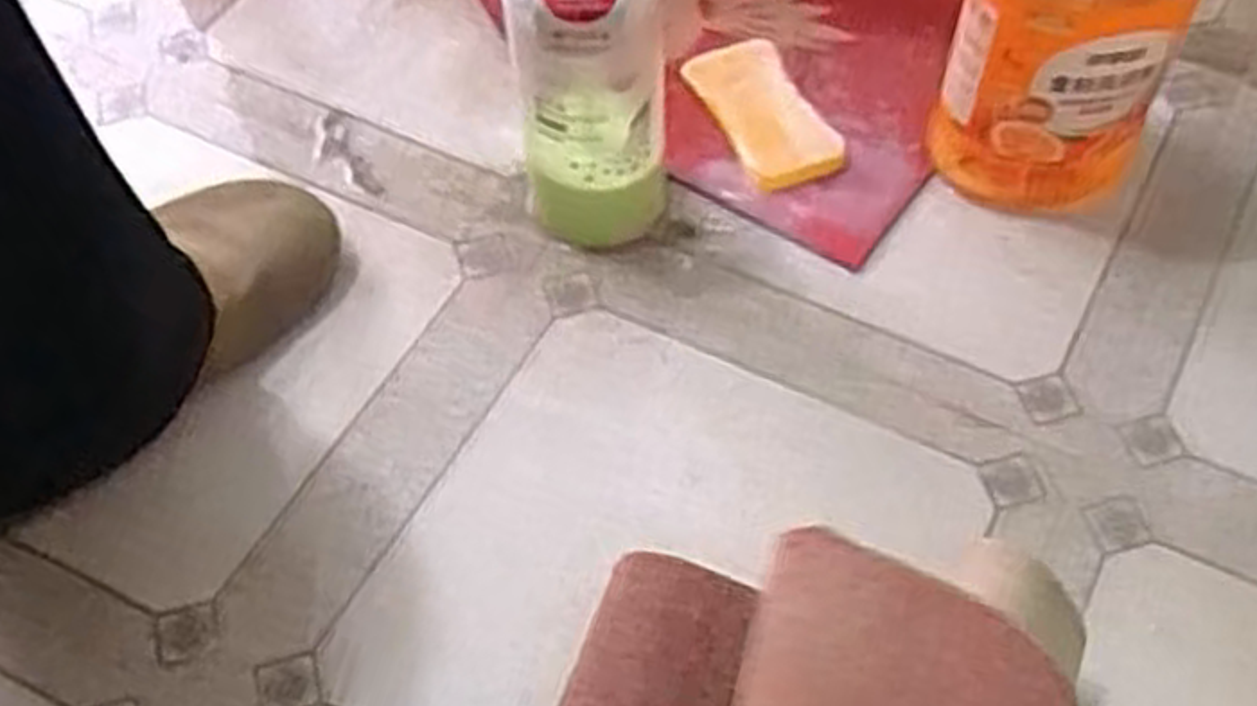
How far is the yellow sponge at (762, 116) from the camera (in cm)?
75.2
